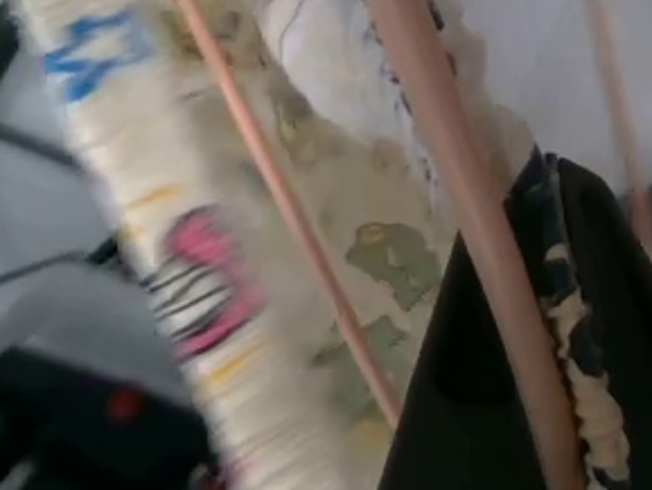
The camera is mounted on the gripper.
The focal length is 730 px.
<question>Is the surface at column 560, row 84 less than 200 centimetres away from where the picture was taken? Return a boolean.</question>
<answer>true</answer>
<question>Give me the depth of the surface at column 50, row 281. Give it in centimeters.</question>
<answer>83.8 centimetres</answer>
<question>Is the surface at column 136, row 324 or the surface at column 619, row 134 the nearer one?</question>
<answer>the surface at column 136, row 324</answer>
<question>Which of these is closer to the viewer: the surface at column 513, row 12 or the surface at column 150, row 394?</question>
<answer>the surface at column 150, row 394</answer>
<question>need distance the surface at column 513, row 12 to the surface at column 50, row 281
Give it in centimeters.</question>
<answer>76.2 centimetres</answer>
